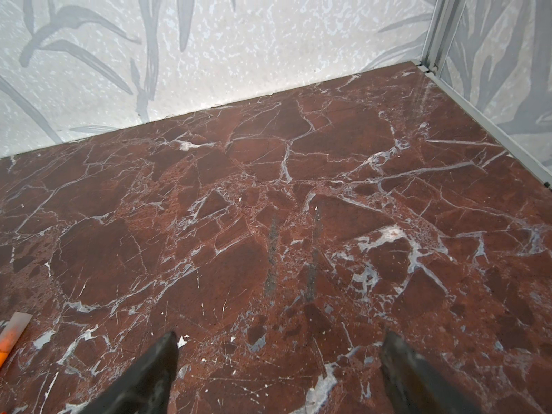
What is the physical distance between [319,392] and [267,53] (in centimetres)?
49.2

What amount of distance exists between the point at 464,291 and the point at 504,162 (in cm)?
17.5

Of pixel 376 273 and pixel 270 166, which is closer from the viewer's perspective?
pixel 376 273

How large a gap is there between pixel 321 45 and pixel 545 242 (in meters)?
0.43

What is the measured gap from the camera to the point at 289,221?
282 mm

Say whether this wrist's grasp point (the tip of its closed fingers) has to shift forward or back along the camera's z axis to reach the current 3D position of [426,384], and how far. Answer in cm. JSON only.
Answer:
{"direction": "back", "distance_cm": 2.9}

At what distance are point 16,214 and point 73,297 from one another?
22.8cm

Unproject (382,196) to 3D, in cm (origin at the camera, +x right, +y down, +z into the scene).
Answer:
(12.9, -1.2, 28.1)

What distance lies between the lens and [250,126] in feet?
1.34

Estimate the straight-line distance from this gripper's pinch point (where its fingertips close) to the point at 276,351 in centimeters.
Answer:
13.1

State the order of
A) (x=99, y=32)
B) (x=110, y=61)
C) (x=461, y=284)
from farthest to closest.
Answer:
(x=110, y=61)
(x=99, y=32)
(x=461, y=284)

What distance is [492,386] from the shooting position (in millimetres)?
170

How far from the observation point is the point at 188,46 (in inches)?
16.76

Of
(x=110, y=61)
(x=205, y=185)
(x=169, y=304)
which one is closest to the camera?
(x=169, y=304)

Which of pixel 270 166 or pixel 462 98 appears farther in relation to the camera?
pixel 462 98

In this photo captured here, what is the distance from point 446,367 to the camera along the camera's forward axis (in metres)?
0.18

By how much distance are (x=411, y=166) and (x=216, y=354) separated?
11.87 inches

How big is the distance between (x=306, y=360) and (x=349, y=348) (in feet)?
0.12

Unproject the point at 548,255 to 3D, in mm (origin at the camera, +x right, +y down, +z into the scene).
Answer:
(252, 42, 214)

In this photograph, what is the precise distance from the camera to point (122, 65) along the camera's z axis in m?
0.43

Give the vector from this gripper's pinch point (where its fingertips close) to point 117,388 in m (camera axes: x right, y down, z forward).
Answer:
(-0.043, -0.004, -0.029)

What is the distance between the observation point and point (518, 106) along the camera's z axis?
0.34 m

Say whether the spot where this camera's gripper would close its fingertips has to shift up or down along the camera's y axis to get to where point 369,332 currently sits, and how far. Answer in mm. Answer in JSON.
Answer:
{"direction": "down", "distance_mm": 51}

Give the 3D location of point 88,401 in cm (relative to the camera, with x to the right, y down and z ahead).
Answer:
(-16.7, 16.2, 20.6)

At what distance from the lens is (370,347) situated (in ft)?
0.64

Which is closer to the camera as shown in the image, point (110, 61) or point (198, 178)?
point (198, 178)

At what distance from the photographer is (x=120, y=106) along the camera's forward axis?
48.4 centimetres
